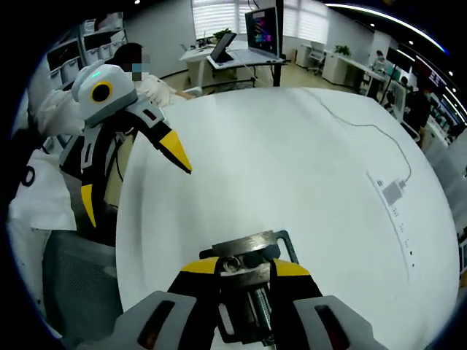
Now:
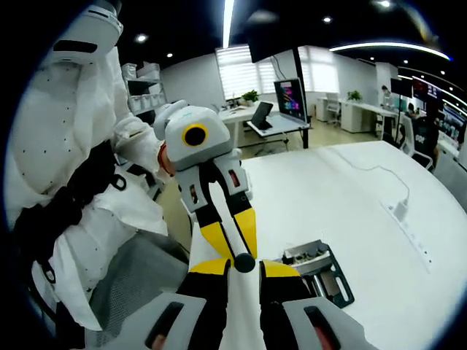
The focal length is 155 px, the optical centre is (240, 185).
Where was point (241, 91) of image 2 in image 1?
[214, 30]
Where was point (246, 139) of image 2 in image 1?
[214, 78]
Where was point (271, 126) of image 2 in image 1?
[232, 59]
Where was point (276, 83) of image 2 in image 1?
[247, 15]
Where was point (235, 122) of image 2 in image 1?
[201, 60]
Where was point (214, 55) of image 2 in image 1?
out of view
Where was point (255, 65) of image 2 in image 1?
[234, 6]
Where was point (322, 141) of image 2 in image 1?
[297, 83]
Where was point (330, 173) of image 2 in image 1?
[303, 120]
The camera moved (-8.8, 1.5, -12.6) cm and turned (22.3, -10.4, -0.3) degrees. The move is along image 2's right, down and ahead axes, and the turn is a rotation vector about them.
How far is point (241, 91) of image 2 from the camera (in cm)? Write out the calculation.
In image 1: (214, 30)
Lens distortion: too large to triangulate
Estimated depth: about 368.4 cm
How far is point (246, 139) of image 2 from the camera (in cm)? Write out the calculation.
In image 1: (214, 78)
Lens distortion: too large to triangulate
Estimated depth: about 315.9 cm
